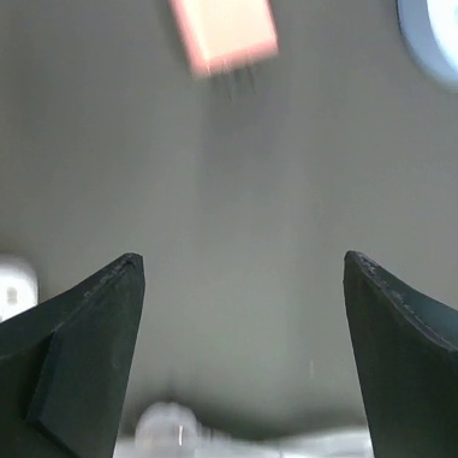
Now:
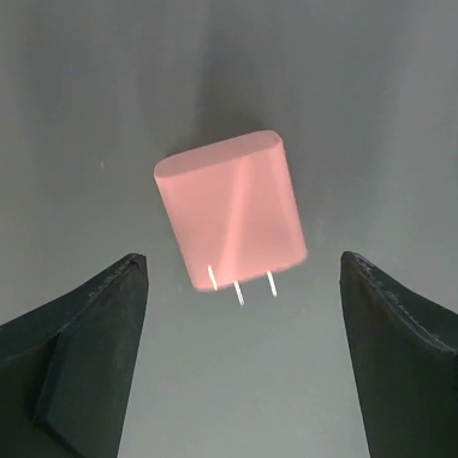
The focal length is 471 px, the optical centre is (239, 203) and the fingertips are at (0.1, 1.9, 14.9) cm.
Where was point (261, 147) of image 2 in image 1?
out of view
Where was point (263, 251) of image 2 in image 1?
[245, 33]
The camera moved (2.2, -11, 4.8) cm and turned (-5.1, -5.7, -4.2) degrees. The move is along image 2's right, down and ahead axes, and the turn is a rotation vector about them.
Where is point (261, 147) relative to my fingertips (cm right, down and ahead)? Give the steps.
Same point in image 1: out of view, so can't triangulate
Depth ≈ 14.8 cm
Right of the camera = (x - centre x) × depth / focal length = (261 - 239) × 14.8 / 471 = 0.7 cm
Down from the camera = (y - centre y) × depth / focal length = (147 - 203) × 14.8 / 471 = -1.8 cm
From the fingertips = (right, down, depth) - fingertips = (0.7, -1.8, 14.8) - (0.1, 1.9, 14.9) = (0.6, -3.7, -0.1) cm
Between the fingers? no
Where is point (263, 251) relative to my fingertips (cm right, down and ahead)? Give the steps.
Same point in image 1: (245, 33)
Lens distortion: small
Without the rotation = (245, 33) rotated by (5.1, 5.7, 4.2) degrees = (308, -15)
Parallax in y = -15 - 251 = -266 px
Pixels from centre = -15 - 203 = -218 px
Depth = (focal length × move down - pixels from centre × move ahead) / parallax = (471 × (-11) - (-218) × 4.8) / (-266) = (-5181 - (-1046.4)) / (-266) = -4134.6 / (-266) = 15.5 cm
Right of the camera = (x - centre x) × depth / focal length = (263 - 239) × 15.5 / 471 = 0.8 cm
Down from the camera = (y - centre y) × depth / focal length = (251 - 203) × 15.5 / 471 = 1.6 cm
From the fingertips = (right, down, depth) - fingertips = (0.8, 1.6, 15.5) - (0.1, 1.9, 14.9) = (0.7, -0.3, 0.6) cm
Between the fingers? maybe
